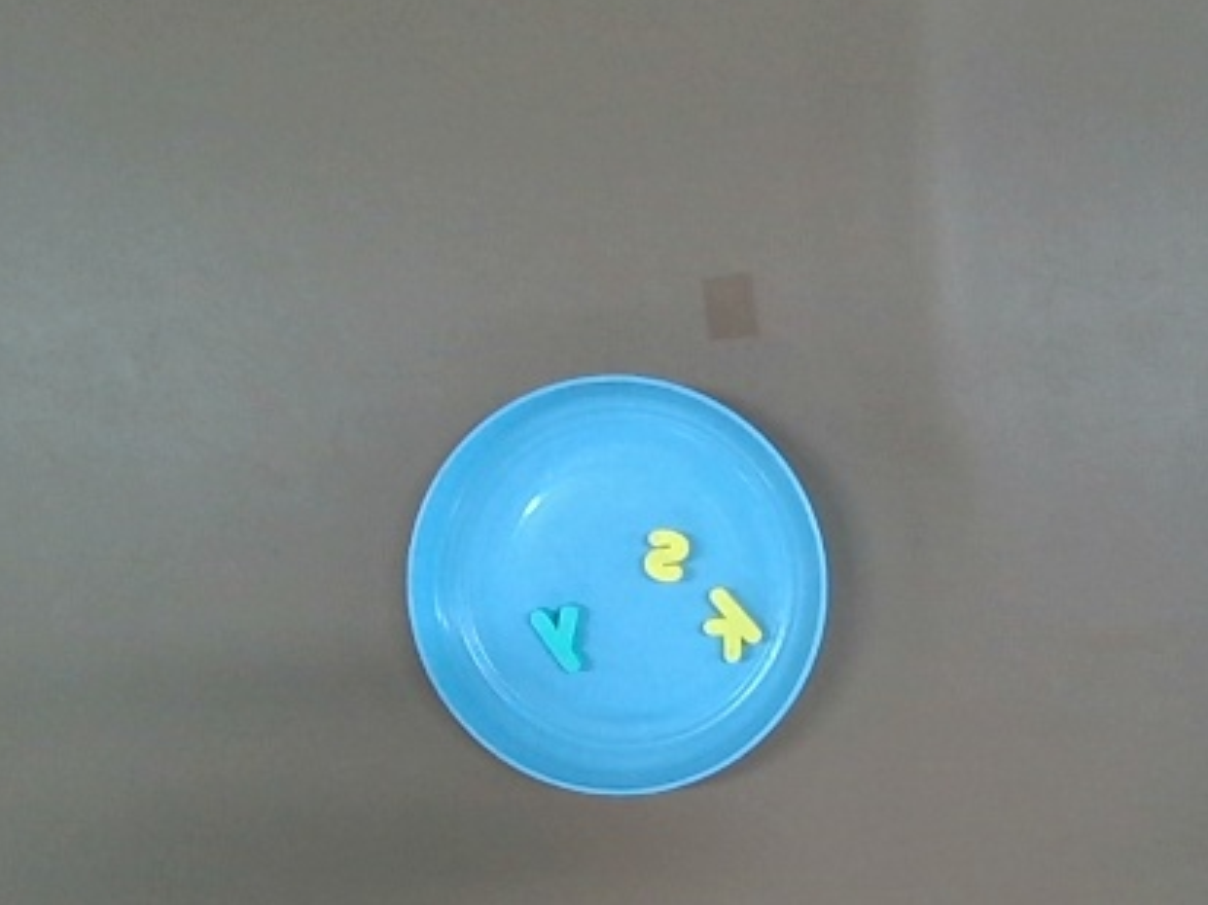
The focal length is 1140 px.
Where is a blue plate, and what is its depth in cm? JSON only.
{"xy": [561, 611], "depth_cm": 54.8}
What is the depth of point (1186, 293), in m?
0.54
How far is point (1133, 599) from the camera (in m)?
0.55
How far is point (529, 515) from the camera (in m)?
0.55
